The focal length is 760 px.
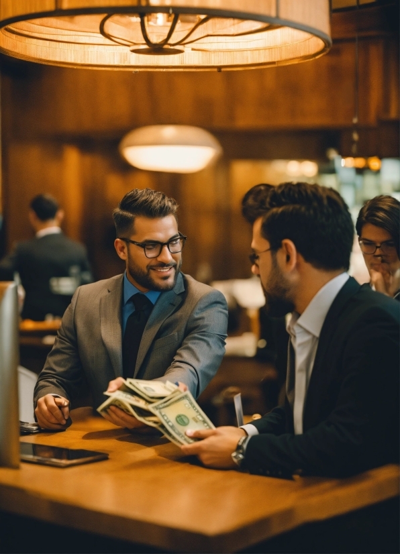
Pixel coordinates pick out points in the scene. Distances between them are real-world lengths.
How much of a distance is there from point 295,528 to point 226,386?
461 centimetres

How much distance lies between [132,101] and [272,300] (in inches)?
201

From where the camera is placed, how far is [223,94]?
6.73m

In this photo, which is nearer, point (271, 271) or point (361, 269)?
point (271, 271)

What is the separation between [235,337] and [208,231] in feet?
5.19

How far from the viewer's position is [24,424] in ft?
8.48

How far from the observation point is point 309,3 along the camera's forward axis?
2012 millimetres

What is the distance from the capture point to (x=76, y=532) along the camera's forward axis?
6.27ft

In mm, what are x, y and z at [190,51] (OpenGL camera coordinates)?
(-32, 751, -2545)

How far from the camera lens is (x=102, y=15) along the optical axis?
2.34 meters

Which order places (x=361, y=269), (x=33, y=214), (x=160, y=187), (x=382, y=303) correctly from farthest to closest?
(x=160, y=187), (x=33, y=214), (x=361, y=269), (x=382, y=303)

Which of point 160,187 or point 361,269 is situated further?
point 160,187

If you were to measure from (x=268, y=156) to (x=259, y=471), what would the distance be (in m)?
6.45

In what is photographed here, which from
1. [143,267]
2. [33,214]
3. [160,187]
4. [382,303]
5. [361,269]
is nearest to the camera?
[382,303]

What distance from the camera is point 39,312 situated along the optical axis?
6.63 m

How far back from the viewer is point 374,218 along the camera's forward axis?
286cm

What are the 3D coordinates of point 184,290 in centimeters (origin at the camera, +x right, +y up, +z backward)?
(-6, -5, -284)

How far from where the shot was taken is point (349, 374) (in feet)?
6.21

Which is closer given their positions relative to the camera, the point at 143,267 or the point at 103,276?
the point at 143,267

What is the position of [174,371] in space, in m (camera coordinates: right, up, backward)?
(-0.08, -0.32, -2.57)

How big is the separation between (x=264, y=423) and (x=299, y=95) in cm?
470

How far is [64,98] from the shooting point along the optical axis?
7.01 meters

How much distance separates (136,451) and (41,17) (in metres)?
1.22
